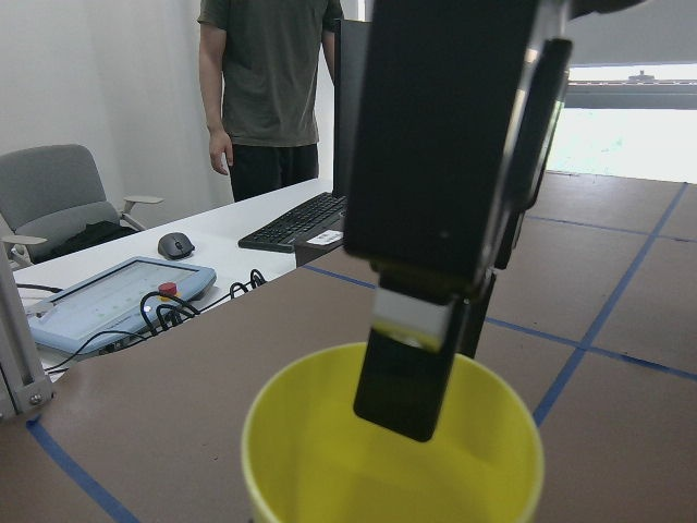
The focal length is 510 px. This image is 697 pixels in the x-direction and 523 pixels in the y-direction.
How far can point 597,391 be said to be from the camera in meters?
0.456

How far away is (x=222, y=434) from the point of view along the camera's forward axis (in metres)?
0.424

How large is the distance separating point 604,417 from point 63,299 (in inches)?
32.56

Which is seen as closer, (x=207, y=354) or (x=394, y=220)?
(x=394, y=220)

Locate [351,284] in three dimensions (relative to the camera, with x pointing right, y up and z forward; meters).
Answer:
(0.004, -0.029, 0.687)

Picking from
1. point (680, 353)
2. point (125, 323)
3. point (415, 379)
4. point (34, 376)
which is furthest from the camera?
point (125, 323)

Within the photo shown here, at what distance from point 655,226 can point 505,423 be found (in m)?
0.872

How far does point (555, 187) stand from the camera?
1093 millimetres

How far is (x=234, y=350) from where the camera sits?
546 mm

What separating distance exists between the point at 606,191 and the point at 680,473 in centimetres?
81.4

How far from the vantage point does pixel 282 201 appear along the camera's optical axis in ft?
4.845

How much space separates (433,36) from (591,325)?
0.538m

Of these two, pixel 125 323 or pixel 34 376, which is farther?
pixel 125 323

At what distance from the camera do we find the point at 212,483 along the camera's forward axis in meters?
0.374

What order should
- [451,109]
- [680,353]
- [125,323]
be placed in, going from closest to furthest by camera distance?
[451,109] → [680,353] → [125,323]

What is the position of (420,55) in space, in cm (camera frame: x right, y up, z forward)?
(1.5, 4.3, 10.5)

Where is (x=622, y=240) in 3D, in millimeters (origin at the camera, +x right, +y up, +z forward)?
(432, 37, 796)

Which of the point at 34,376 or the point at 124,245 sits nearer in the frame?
the point at 34,376

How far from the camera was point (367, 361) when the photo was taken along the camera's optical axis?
13.9 centimetres

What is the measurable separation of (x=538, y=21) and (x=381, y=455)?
0.115 metres

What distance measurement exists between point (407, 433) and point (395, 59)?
8.4 cm

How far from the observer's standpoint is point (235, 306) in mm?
644

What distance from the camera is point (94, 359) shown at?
540 mm
